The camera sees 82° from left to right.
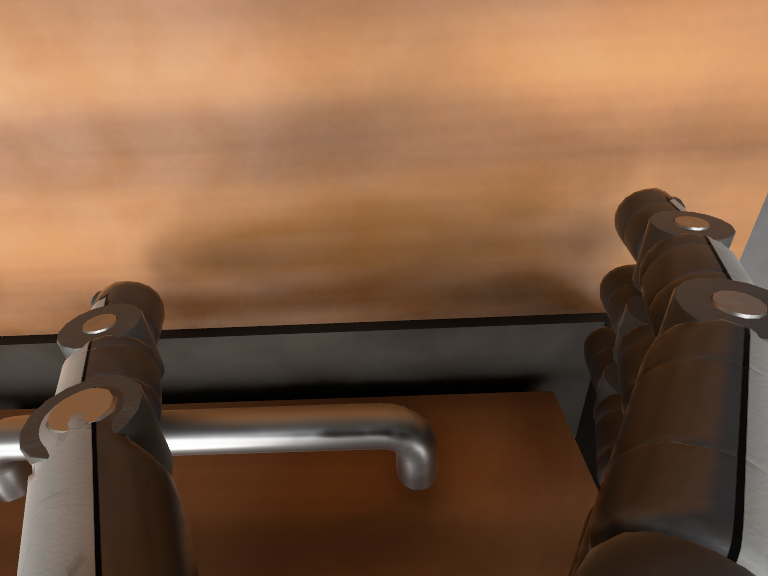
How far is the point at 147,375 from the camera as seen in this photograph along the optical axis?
0.336ft

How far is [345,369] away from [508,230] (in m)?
0.083

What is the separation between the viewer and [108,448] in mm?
77

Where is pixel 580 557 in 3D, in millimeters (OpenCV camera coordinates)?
(30, 42, 68)

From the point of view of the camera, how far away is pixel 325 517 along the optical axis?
0.132 metres

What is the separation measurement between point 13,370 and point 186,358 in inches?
2.84

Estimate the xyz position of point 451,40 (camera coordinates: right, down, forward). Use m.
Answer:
(0.019, -0.069, 0.123)

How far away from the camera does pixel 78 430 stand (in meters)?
0.080

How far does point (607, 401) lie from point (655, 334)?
4.3 cm

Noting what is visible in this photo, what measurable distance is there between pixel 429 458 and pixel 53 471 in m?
0.083

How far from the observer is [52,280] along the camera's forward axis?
16.4 cm

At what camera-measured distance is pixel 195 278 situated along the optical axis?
16.4 cm

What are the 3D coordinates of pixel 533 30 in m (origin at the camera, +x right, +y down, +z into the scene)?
(0.041, -0.071, 0.122)

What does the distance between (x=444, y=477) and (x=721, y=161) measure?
0.440 ft

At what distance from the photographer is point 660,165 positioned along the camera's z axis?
14.1 cm

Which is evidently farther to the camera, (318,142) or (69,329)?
(318,142)

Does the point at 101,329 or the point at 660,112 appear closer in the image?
the point at 101,329

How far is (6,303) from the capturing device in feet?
0.557

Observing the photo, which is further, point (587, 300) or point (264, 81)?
point (587, 300)

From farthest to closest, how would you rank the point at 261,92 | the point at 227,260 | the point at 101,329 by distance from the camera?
the point at 227,260, the point at 261,92, the point at 101,329

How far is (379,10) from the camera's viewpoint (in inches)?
4.72

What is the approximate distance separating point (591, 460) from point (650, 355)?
0.138 m

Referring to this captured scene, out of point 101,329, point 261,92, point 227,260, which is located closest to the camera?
point 101,329
